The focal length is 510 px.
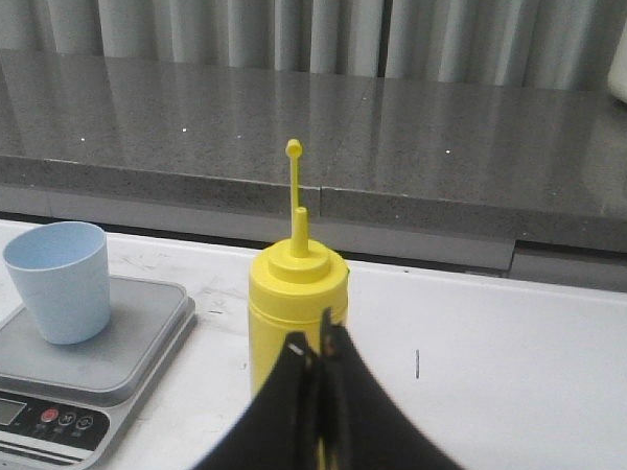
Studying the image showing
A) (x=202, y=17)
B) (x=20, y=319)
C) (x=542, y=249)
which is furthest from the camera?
(x=202, y=17)

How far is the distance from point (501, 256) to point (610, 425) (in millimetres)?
222

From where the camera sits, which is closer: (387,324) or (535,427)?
(535,427)

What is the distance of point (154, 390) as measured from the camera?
0.437 metres

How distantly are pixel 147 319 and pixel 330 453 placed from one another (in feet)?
1.332

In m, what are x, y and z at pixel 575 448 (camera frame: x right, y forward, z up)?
(0.201, 0.403, -0.164)

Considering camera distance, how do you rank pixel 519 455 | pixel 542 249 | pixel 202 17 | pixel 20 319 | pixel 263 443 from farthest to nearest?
pixel 202 17, pixel 542 249, pixel 20 319, pixel 519 455, pixel 263 443

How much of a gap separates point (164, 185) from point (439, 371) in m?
0.378

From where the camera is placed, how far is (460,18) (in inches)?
39.57

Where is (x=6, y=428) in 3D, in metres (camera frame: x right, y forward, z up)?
(-0.221, 0.374, -0.140)

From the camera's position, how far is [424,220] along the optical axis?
0.584 metres

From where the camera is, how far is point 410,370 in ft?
1.541

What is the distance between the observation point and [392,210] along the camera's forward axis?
585 millimetres

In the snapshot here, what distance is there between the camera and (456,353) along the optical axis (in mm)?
491

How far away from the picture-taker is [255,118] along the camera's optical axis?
809mm

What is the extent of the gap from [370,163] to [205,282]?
257 millimetres

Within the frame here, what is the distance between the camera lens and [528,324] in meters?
0.534

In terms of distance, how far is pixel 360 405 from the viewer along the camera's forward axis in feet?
0.267

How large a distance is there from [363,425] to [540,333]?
0.502 m

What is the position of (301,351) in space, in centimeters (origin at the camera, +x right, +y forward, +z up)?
(-0.2, 10.1, -2.3)

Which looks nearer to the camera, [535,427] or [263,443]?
[263,443]

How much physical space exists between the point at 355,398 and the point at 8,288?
582 mm

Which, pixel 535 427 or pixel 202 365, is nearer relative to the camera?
pixel 535 427
